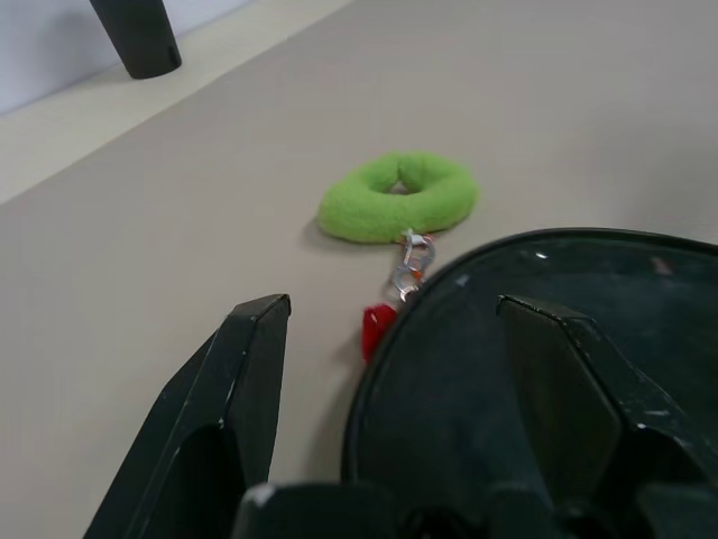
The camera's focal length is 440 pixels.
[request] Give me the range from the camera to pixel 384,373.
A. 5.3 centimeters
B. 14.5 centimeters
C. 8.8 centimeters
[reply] B
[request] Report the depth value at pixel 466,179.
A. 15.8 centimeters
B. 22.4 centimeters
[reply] B
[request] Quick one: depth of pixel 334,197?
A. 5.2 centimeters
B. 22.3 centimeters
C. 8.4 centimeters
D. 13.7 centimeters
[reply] B
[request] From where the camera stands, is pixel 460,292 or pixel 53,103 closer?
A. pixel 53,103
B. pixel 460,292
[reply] B
